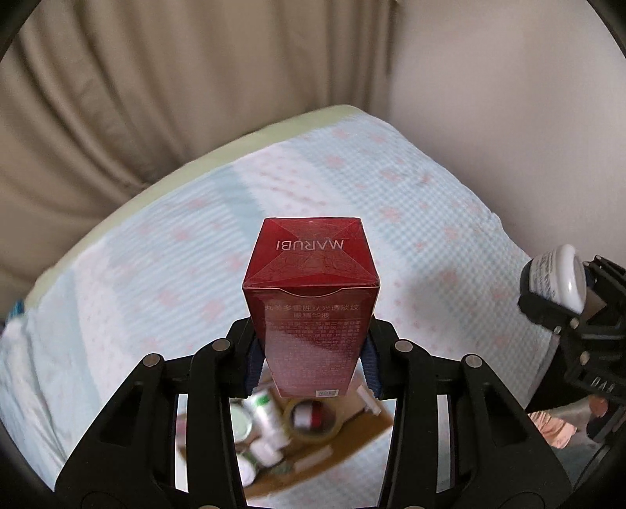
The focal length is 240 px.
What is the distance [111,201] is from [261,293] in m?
0.75

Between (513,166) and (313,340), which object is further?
(513,166)

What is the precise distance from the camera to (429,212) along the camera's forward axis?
500mm

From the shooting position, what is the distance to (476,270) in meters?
0.43

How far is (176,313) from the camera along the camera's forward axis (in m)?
0.38

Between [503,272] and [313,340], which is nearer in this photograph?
[313,340]

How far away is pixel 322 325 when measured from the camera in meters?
0.08

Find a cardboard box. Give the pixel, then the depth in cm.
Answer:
(352, 433), 28.7 cm

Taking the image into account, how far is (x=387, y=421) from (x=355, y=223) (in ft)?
1.11

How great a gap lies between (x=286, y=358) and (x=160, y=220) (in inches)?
20.82

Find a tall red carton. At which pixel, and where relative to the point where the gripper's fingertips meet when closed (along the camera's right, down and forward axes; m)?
(311,298), offset (0.000, -0.018, -0.056)

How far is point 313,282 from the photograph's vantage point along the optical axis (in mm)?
73

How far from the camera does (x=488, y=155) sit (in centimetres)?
55.4

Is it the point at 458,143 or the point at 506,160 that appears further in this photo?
the point at 458,143

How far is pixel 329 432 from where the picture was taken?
294 millimetres

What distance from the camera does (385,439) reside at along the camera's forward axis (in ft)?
0.93

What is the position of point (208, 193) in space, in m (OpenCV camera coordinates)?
(-0.242, -0.115, 0.514)

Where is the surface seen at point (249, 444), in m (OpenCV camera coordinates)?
(-0.104, 0.329, 0.281)

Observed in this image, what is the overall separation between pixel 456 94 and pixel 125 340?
3.434 ft
